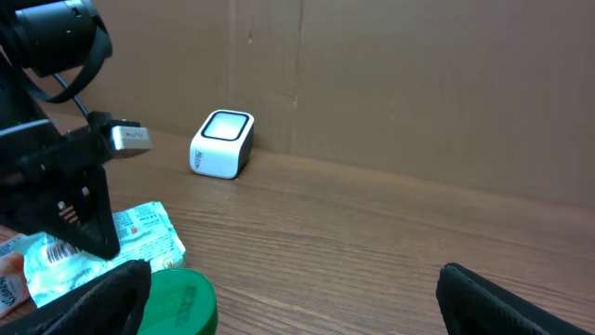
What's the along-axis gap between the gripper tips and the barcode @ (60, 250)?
The barcode @ (60, 250) is 11.9 cm ahead.
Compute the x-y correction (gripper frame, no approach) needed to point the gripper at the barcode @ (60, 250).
It's 19.1 cm left and 9.2 cm down in the gripper's frame.
